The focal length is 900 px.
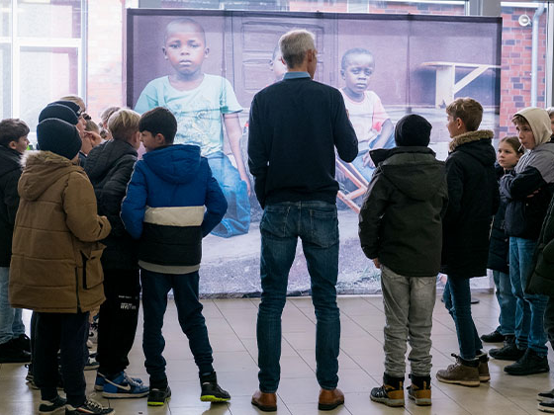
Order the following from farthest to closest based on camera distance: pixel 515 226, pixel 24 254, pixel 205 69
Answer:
pixel 205 69, pixel 515 226, pixel 24 254

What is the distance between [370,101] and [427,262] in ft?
10.9

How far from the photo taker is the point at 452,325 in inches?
245

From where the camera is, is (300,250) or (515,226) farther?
(300,250)

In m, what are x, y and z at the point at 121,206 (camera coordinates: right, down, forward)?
(-0.74, -0.01, 4.32)

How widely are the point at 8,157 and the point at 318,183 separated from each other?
5.99ft

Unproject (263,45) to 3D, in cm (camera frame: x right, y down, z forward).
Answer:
(-11, -130, 723)

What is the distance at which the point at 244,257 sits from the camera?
7.32m

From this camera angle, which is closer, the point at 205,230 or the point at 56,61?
the point at 205,230

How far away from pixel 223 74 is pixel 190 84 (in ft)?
0.89

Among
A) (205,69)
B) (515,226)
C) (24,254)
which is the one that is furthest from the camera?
(205,69)

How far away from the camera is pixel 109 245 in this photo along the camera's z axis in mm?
4368

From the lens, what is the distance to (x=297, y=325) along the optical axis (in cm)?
626

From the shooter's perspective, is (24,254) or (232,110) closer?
(24,254)

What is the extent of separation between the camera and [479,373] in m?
4.81

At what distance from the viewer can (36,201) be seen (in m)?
3.97

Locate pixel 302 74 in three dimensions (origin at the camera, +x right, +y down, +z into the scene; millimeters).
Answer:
(118, -623, 4213)

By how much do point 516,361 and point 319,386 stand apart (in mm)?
1251

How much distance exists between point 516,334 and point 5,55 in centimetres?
444

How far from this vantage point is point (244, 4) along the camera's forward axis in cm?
741

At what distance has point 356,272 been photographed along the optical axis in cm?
746

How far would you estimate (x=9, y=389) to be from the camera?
15.2ft

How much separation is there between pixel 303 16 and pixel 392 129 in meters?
1.18
